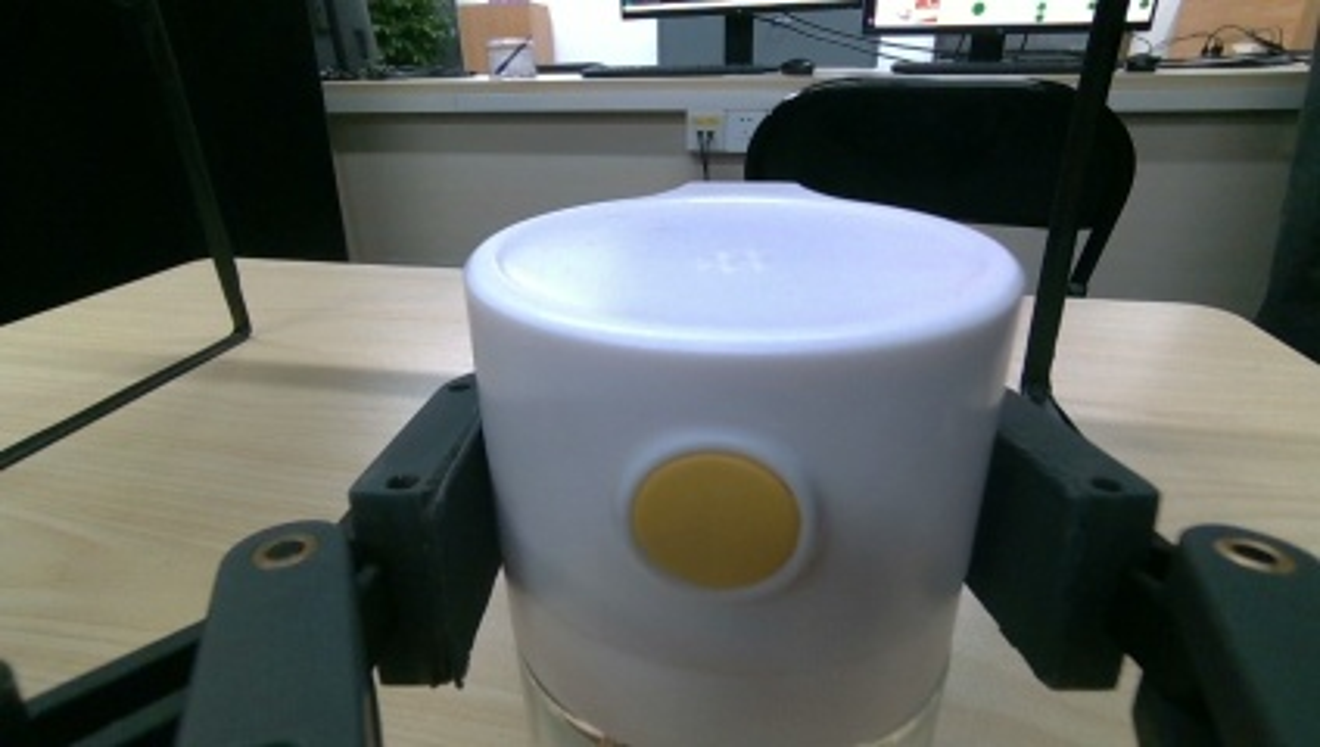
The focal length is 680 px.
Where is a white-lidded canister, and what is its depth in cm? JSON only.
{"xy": [739, 334], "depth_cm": 5.6}
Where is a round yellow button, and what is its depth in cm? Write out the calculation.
Position in the image: (717, 518)
Opposite edges: (633, 519), (798, 519)
Span in the image = 798 - 633 = 165 px
Physical span ≈ 1.5 cm
Depth = focal length · physical span / span in the image = 680 · 1.5 / 165 = 6.2 cm
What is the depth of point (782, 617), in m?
0.065
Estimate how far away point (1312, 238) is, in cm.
101.7
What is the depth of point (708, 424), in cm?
5.8
